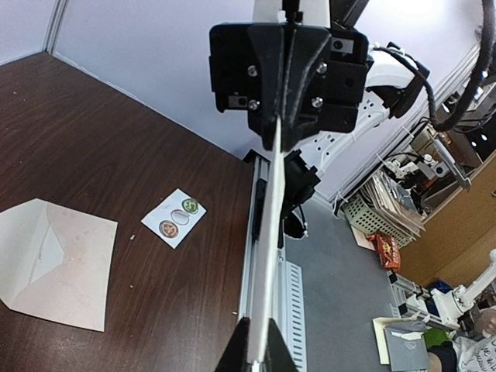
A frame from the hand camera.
**What lateral offset do the fingertips have to make up to be aligned with the green sticker? Give it in centimetres. Format: JSON Positive means left.**
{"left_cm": 12.0}

**How far past the fingertips, in the pointing direction, is the green sticker? Give it in centimetres. Format: JSON**
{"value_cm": 34.2}

**how much further forward from the gripper tips to the envelope seen at (56, 247)
Give it in centimetres. Format: JSON**
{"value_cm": 14.1}

